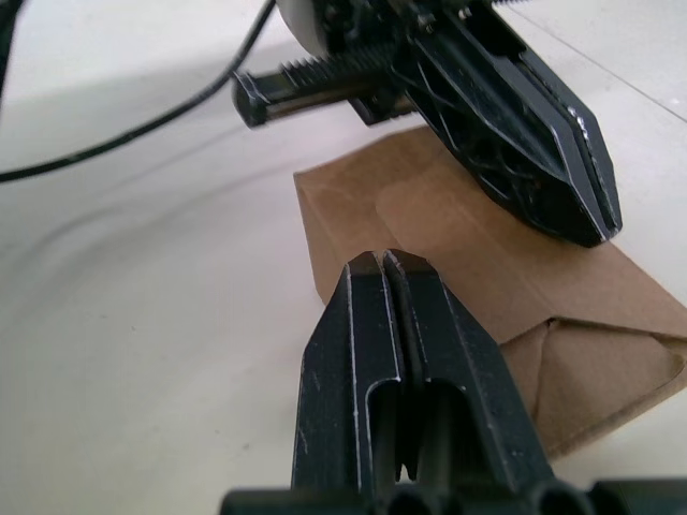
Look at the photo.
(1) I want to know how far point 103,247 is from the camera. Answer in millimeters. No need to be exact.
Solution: roughly 207 mm
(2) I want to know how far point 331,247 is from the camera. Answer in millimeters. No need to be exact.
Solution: roughly 120 mm
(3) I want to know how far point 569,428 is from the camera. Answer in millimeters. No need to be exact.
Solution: roughly 84 mm
